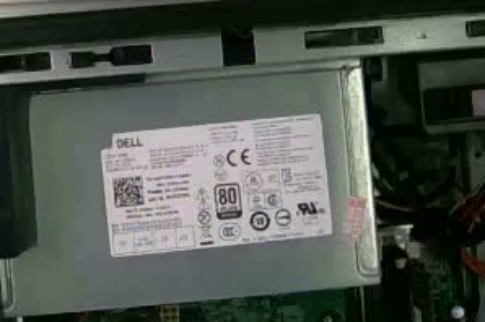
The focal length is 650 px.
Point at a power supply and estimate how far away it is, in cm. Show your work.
Location: (196, 187)
Edges: (35, 203), (369, 175)
Span in the image = √((369 - 35)² + (203 - 175)²) = 335 px
True span ≈ 11.6 cm
Distance = focal length × true span / span in the image = 650 × 11.6 / 335 = 22.5 cm
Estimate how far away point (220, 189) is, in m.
0.22
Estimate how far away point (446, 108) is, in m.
0.23
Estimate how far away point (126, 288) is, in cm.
22.1
